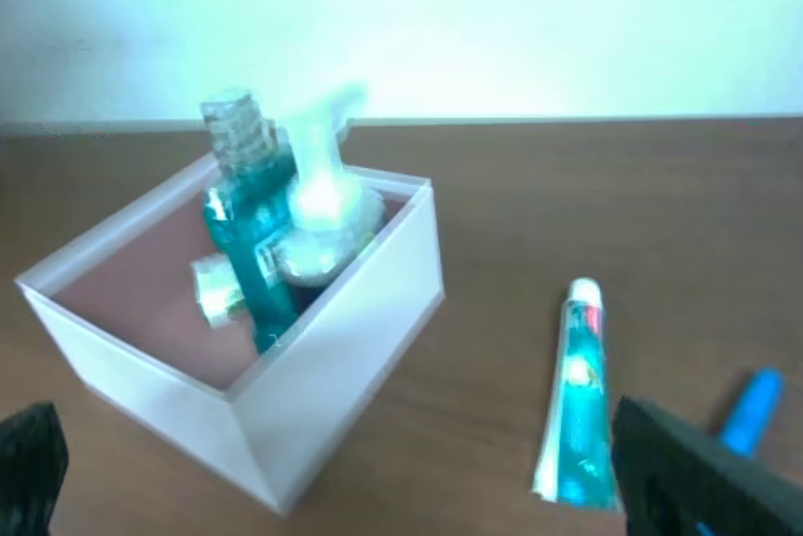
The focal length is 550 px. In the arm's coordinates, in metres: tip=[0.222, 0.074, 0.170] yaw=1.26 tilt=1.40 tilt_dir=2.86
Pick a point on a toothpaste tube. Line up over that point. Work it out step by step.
Toothpaste tube: at (575, 476)
Spot straight below the gripper: below the image
Gap right in the image ≈ 0.089 m
Gap up in the image ≈ 0.089 m
Image right, in the arm's axes = (cos(yaw), sin(yaw)) = (cos(1.26), sin(1.26)) = (0.306, 0.952)
Image up, in the arm's axes = (-sin(yaw), cos(yaw)) = (-0.952, 0.306)
Move = gap right * image right + gap up * image up = 0.089 * (0.306, 0.952) + 0.089 * (-0.952, 0.306) = (-0.057, 0.112) m
New position = tip + move = (0.222, 0.074) + (-0.057, 0.112) = (0.165, 0.186) m
Distance to move = sqrt((-0.057)^2 + 0.112^2) = 0.126 m
Lined up to begin with (within 0.02 m)? 0.126 >= 0.02, so no
